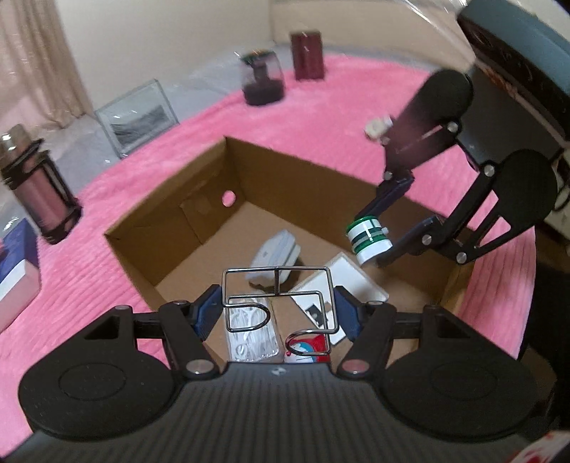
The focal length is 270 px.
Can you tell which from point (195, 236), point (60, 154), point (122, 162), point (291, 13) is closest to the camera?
point (195, 236)

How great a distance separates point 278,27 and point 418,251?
1.812m

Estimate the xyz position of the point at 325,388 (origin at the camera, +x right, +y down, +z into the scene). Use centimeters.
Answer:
(1.1, 3.7, 5.3)

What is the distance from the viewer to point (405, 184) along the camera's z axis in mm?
181

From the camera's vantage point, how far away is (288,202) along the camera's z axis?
1.177 feet

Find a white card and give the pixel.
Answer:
(342, 281)

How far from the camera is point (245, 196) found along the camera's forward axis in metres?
0.430

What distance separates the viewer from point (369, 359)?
2.47 inches

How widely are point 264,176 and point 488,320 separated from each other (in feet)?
1.166

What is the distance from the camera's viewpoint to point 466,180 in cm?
40.5

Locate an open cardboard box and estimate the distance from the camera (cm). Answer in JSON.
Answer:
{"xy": [303, 171], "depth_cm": 29.5}

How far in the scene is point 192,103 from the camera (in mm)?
813

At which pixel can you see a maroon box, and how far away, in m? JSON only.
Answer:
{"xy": [308, 55], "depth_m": 0.761}

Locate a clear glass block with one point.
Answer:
(137, 116)

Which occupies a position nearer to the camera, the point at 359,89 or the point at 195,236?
the point at 195,236

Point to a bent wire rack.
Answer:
(278,281)

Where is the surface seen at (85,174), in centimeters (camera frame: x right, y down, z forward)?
(-59.2, -15.9, 64.9)

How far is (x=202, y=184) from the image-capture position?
0.345 metres

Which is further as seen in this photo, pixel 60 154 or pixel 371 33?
pixel 371 33

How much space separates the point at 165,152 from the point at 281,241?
1.445 ft

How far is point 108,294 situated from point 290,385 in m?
0.410

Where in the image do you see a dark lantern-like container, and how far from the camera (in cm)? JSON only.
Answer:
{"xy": [263, 86], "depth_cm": 67.8}

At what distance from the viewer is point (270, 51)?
2.119ft
